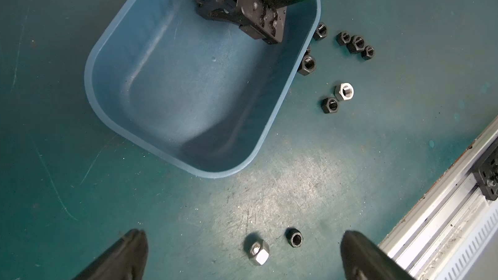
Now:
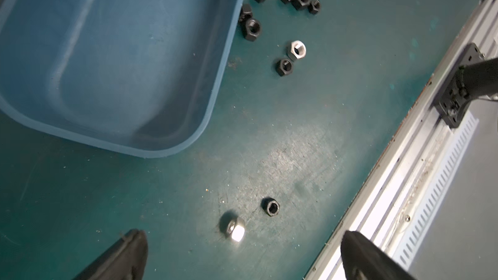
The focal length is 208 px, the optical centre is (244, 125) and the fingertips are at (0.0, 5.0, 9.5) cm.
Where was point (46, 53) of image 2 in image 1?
[127, 58]
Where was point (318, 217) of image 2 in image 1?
[337, 259]
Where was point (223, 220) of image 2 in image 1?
[248, 239]
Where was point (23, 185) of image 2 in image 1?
[87, 167]
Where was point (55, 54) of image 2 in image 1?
[133, 61]
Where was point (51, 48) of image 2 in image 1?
[131, 54]
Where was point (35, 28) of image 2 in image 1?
[127, 40]
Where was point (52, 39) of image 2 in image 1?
[134, 48]
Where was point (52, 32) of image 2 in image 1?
[136, 41]
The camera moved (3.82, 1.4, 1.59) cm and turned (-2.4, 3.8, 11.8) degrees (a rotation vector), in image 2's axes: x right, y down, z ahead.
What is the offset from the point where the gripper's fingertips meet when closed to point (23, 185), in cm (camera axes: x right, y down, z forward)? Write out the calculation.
Same point in image 1: (87, 167)
Lens distortion: small
With the camera's turn undone = (87, 167) rotated by (2.4, -3.8, -11.8) degrees = (78, 194)
Shift in x = 78 - 23 = 55 px
Pixels from centre = 78 - 244 = -166 px
Depth = (focal length * move right - pixels from centre * move ahead) / shift = (208 * 3.82 - (-166) * 1.59) / 55 = (794.56 - (-263.94)) / 55 = 1058.5 / 55 = 19.2 cm
Right of the camera ≈ -20.6 cm
Down from the camera ≈ 5.3 cm
From the fingertips = (right, down, depth) - fingertips = (-20.6, 5.3, 19.2) - (0.0, 5.0, 9.5) = (-20.6, 0.3, 9.7) cm
Between the fingers? no
